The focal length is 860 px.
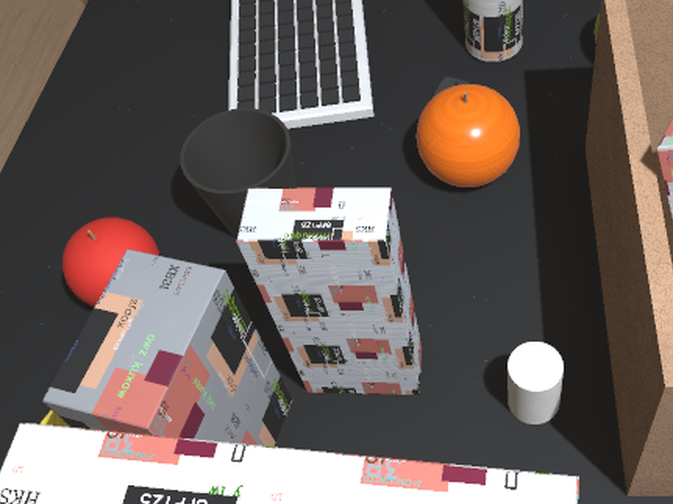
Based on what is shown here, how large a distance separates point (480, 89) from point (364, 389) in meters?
0.25

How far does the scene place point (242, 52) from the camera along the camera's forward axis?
823mm

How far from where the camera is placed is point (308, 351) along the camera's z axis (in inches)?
22.61

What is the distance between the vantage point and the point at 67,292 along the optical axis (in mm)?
720

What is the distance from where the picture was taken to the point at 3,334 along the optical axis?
2.319ft

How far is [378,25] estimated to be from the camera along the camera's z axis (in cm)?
83.9

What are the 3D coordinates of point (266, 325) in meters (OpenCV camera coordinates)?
(-0.053, 0.057, 0.669)

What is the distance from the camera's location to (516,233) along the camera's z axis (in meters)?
0.68

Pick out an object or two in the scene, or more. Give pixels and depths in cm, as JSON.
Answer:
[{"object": "box", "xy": [170, 359], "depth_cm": 45.8}]

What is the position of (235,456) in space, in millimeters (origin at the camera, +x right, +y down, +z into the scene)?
(-32, 65, 277)

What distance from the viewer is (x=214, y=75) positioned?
0.84 meters

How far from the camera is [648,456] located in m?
0.49
